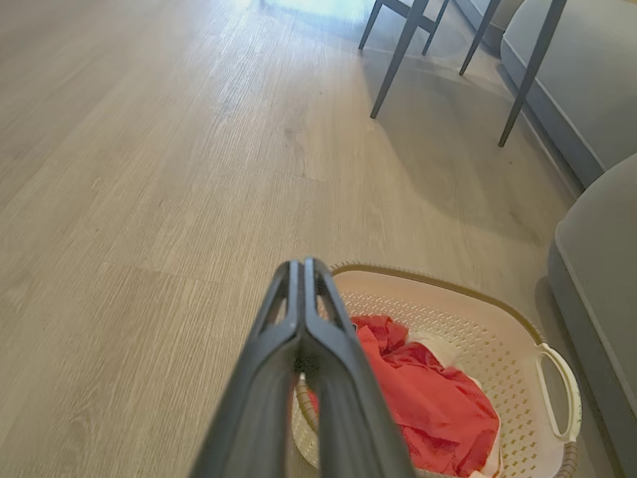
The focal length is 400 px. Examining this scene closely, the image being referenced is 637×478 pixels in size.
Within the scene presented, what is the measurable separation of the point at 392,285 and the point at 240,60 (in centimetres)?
91.5

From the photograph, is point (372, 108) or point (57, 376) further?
point (372, 108)

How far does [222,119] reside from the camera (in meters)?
0.933

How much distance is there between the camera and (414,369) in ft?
1.751

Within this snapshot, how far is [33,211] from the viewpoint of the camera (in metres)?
0.650

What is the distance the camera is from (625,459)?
20.28 inches

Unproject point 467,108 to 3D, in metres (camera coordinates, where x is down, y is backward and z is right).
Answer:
(-0.425, -1.272, 0.480)

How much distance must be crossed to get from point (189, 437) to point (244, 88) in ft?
2.844

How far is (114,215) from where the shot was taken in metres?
0.680

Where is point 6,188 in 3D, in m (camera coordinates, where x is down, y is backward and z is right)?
(-0.088, -0.669, -0.543)

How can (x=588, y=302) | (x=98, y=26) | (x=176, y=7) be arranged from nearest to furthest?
(x=588, y=302), (x=98, y=26), (x=176, y=7)

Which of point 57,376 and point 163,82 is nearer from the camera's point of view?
point 57,376

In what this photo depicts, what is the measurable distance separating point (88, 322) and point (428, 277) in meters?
0.460

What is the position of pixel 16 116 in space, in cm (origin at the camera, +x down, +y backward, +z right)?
(-25.4, -78.9, -62.6)

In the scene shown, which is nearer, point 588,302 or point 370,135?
point 588,302

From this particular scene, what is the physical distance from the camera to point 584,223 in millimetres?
645

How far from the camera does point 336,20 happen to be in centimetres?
154.7

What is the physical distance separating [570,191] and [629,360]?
26.21 inches

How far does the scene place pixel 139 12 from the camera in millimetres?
1218

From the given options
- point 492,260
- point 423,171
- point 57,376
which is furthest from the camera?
point 423,171

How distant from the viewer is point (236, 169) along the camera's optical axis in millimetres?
828

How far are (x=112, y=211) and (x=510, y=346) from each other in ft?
2.154

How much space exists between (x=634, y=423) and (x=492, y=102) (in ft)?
3.678
